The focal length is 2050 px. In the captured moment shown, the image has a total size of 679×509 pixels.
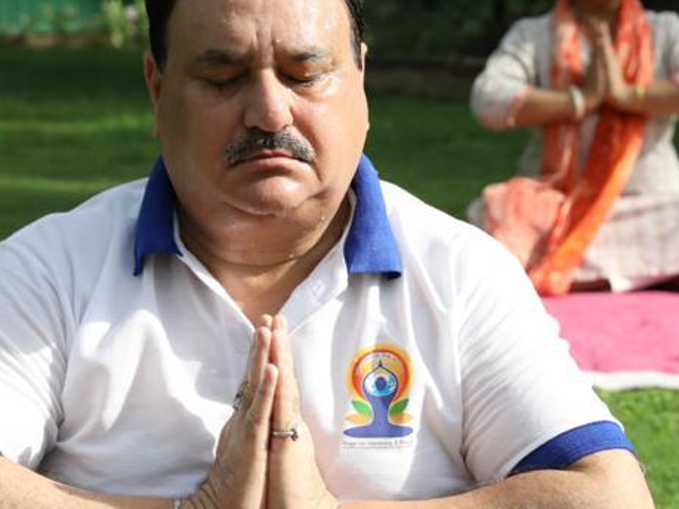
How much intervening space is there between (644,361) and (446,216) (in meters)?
3.66

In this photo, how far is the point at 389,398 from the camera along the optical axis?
2.55 m

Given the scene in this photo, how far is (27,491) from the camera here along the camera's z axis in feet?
7.98

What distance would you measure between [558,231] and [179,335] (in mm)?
5278

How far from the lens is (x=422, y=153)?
12.1m

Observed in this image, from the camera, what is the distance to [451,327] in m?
2.56

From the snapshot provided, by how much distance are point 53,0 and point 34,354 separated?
1773cm

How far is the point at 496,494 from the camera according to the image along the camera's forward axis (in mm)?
2475

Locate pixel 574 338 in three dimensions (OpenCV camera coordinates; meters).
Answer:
(0.77, 0.27, 6.68)

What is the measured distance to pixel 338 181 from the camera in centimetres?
261

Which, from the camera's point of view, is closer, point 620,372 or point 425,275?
point 425,275

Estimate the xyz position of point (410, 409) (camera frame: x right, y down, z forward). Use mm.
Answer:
(89, 193, 2551)

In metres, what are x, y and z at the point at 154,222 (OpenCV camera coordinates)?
(-0.23, -0.04, 2.60)

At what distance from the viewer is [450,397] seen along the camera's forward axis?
8.41 ft

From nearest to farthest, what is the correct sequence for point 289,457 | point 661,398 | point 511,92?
1. point 289,457
2. point 661,398
3. point 511,92

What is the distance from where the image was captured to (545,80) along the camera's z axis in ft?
25.7

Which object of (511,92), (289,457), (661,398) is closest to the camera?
(289,457)

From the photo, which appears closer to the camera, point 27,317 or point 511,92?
point 27,317

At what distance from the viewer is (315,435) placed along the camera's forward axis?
254 centimetres

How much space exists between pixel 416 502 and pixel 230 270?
399 mm

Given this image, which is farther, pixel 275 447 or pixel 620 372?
pixel 620 372

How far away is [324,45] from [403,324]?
36 centimetres

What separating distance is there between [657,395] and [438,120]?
26.0 feet
